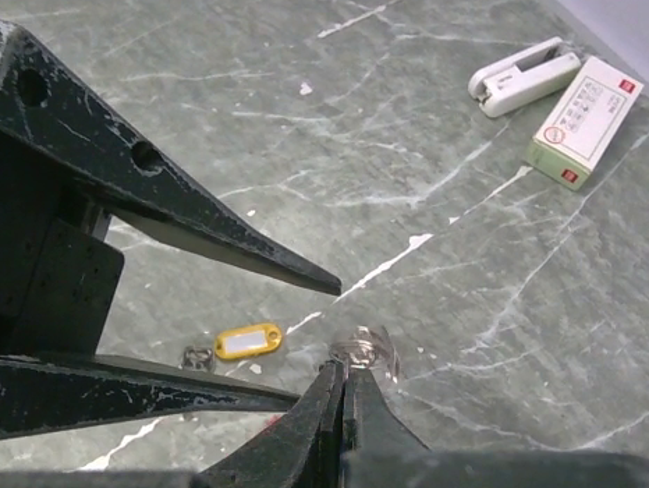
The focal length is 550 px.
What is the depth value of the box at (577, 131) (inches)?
17.9 inches
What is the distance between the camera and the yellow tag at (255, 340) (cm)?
40.0 centimetres
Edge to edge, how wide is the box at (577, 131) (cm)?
5.2 centimetres
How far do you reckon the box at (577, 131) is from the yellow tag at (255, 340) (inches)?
12.3 inches
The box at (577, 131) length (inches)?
4.5 inches
